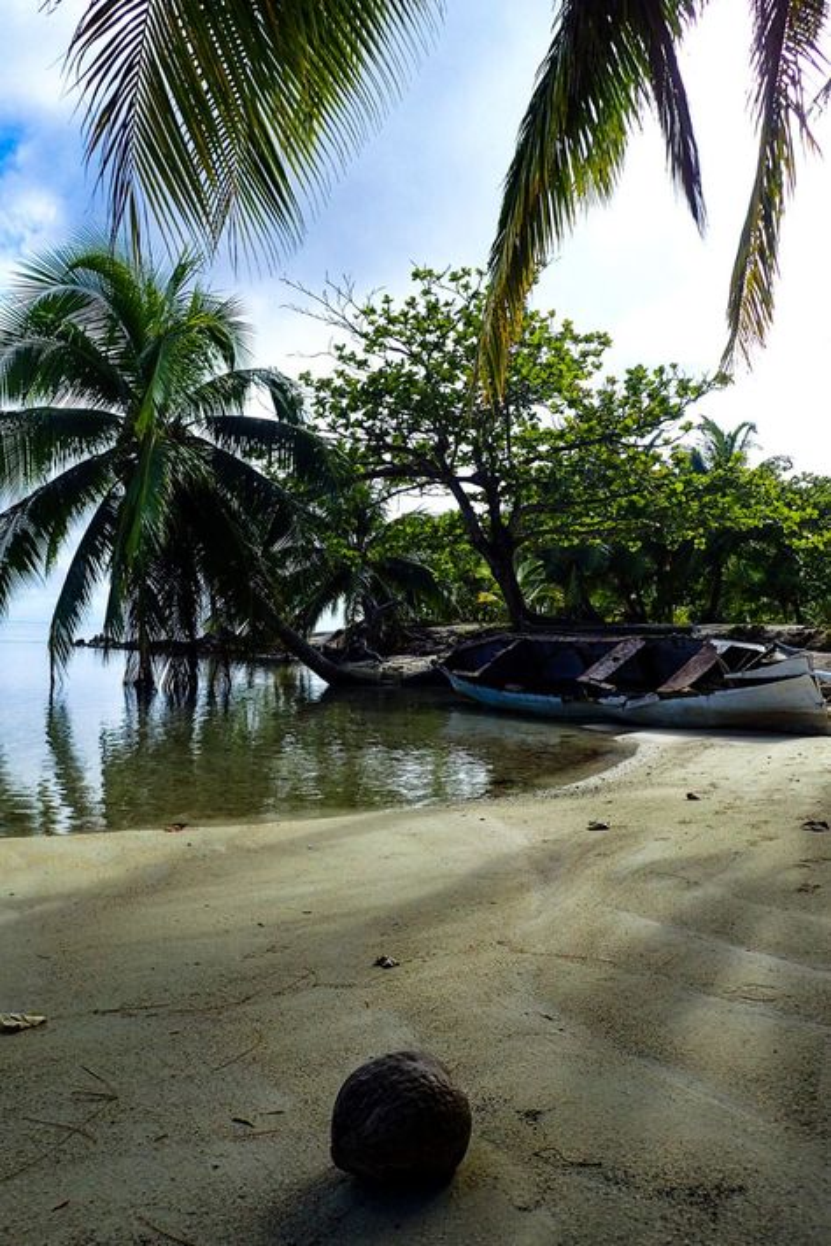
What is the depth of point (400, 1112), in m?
1.745
